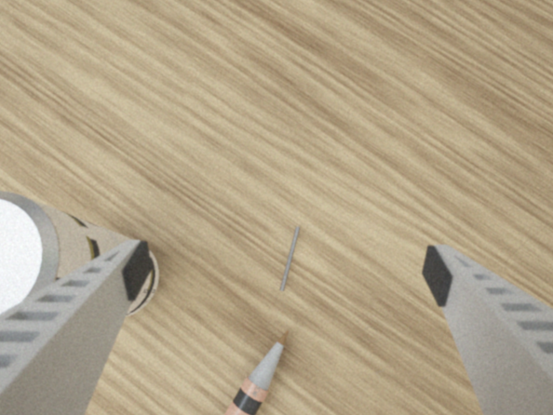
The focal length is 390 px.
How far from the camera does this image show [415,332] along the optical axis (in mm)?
261

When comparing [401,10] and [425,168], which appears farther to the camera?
[401,10]

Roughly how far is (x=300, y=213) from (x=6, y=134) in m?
0.224

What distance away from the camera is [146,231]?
0.904 feet

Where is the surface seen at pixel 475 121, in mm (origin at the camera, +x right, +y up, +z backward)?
(150, 65, -295)

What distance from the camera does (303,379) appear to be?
0.254 metres

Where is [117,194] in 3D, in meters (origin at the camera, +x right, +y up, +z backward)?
(-0.114, 0.010, -0.281)

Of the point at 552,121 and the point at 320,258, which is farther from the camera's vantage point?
the point at 552,121

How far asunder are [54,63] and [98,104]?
5.0cm

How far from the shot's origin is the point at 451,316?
0.378 ft

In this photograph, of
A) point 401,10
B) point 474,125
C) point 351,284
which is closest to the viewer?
point 351,284

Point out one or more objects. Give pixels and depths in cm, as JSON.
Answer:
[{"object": "marker", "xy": [253, 389], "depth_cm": 23.7}, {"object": "can", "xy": [38, 250], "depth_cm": 13.9}]

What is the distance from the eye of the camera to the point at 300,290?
26.7cm

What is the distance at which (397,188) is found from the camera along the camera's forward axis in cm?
28.3

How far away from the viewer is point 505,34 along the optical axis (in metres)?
0.312

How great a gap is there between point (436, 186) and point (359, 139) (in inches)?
2.57

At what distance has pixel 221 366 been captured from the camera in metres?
0.256

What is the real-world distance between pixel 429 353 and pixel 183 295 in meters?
0.169
